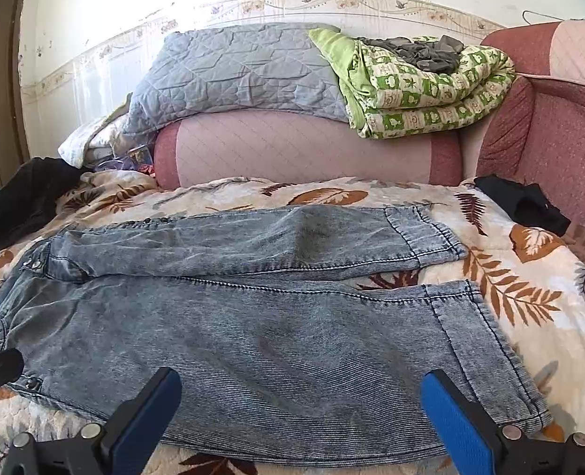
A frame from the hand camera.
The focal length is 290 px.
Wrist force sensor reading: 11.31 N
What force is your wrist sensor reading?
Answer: 11.31 N
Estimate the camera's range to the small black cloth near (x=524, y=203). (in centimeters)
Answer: 39.9cm
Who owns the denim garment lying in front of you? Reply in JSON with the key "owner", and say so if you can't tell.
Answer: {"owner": "can't tell from the photo"}
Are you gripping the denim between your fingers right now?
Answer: No, the gripper is open.
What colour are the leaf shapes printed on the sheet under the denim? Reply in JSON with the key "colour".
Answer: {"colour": "brown"}
